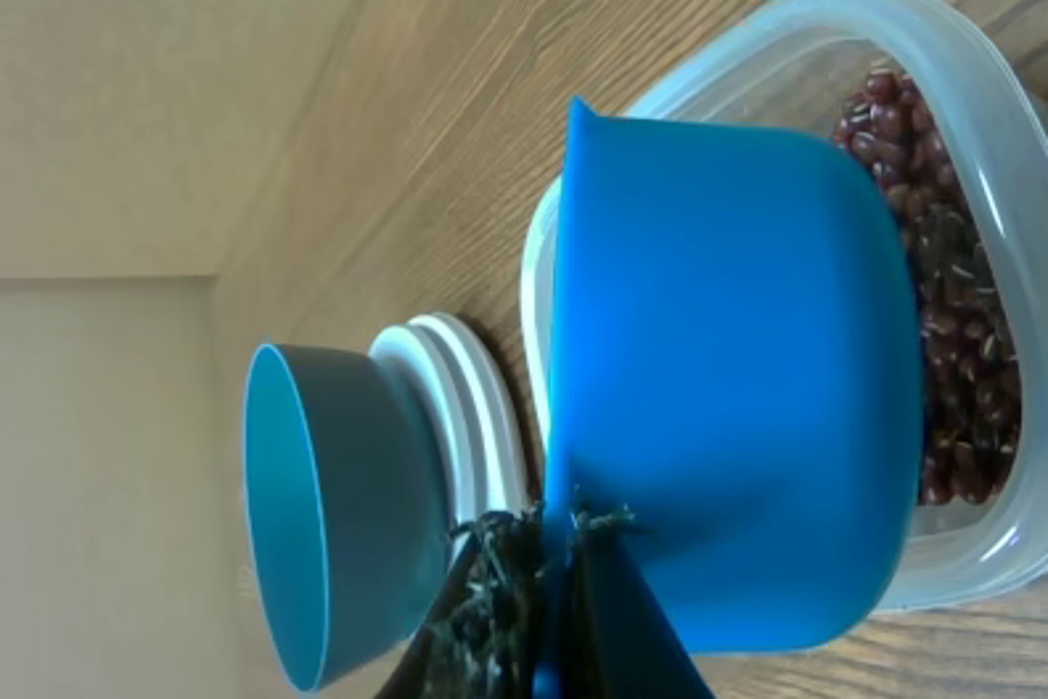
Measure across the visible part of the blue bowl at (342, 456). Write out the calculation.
Physical size ≈ 14.0 cm
Edges: (335, 350), (357, 665)
Size in pixels = √((357 − 335)² + (665 − 350)²) = 316 px
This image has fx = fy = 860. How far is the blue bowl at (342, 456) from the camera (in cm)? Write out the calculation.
Depth = focal length × physical size ÷ size in pixels = 860 × 14.0 ÷ 316 = 38.1 cm
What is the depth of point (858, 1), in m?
0.152
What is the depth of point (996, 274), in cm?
13.1
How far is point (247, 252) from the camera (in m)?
0.977
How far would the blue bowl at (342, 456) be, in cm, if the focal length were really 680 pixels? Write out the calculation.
Depth = focal length × physical size ÷ size in pixels = 680 × 14.0 ÷ 316 = 30.1 cm
